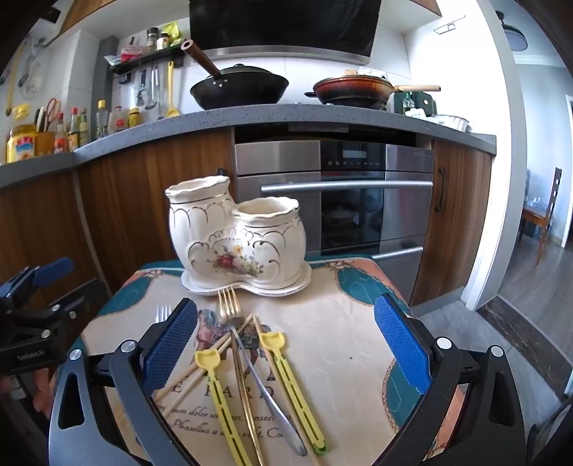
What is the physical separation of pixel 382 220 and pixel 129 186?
717 millimetres

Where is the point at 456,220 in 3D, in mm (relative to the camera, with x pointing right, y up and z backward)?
(672, 65, -687)

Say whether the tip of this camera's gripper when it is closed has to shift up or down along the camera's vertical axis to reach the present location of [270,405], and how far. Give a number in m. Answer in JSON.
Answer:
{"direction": "down", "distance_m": 0.110}

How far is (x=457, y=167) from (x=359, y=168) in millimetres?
437

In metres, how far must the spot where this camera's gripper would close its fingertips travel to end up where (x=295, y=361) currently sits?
0.111

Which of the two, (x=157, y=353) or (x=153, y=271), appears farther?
(x=153, y=271)

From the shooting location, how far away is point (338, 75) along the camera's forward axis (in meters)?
0.904

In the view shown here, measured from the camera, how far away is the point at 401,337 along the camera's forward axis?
0.262ft

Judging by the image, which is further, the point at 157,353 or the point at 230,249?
the point at 230,249

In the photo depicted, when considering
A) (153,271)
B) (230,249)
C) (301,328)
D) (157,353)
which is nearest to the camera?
(157,353)

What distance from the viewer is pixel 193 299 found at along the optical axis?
292 millimetres

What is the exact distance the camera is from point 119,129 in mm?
694

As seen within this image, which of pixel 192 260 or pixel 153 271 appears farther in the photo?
pixel 153 271

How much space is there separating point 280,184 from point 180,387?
18.47 inches

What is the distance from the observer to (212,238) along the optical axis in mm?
260

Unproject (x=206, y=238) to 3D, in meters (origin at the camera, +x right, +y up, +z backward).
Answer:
(-0.098, -0.002, -0.258)

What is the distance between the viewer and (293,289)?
28.4 centimetres

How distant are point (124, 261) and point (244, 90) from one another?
2.124ft

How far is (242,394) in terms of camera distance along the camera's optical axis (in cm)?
16.1

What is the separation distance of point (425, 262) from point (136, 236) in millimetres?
980

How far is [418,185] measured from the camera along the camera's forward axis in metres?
0.545

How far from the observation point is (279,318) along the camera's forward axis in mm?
258

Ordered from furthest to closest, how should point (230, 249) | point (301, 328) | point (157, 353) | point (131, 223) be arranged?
point (131, 223) > point (230, 249) > point (301, 328) > point (157, 353)

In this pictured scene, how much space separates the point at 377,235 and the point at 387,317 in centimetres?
59.3

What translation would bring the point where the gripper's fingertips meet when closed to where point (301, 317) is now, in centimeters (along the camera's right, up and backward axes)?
(1.6, -6.2, -12.8)

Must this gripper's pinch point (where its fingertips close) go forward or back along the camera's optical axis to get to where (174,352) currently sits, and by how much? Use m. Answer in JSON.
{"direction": "back", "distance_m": 0.047}

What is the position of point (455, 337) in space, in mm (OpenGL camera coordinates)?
(742, -440, -682)
